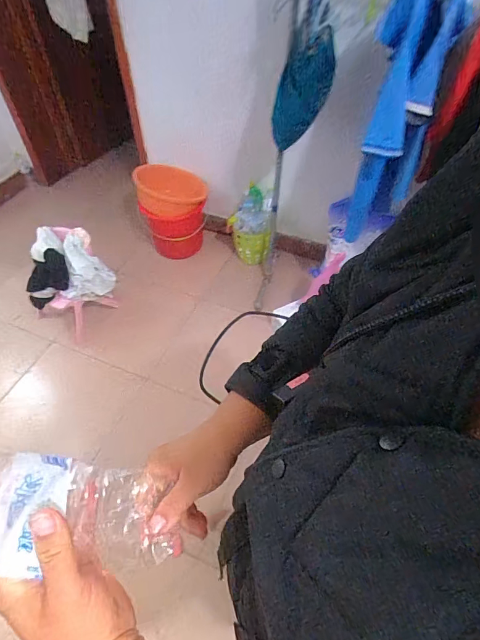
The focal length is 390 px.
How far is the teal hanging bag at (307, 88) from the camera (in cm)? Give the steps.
Edges: (322, 28), (285, 150)
Real size ≈ 41.7 cm
Apparent size = √((322 − 285)² + (150 − 28)²) = 127 px
Distance from the camera = focal length × real size ÷ apparent size = 390 × 41.7 ÷ 127 = 128.1 cm
